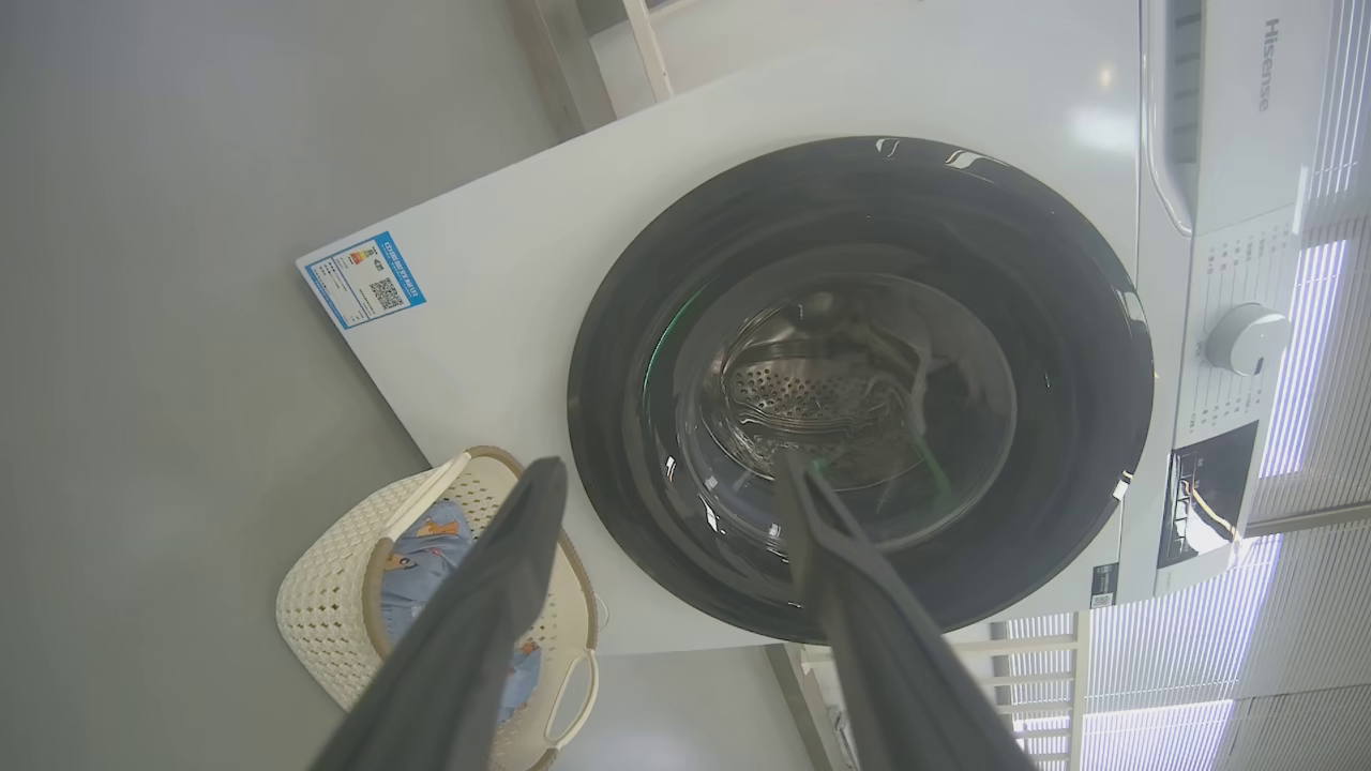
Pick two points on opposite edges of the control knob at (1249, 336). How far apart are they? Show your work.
True span ≈ 5.5 cm
Endpoints: (1237, 374), (1260, 305)
Span in the image = √((1260 - 1237)² + (374 - 305)²) = 73 px
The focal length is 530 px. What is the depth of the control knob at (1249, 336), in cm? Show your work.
Distance from the camera = focal length · true span / span in the image = 530 · 5.5 / 73 = 39.9 cm
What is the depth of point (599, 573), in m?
0.638
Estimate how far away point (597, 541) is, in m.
0.610
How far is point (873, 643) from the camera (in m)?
0.068
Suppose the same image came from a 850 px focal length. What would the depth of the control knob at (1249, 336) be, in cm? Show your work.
Distance from the camera = focal length · true span / span in the image = 850 · 5.5 / 73 = 64.0 cm
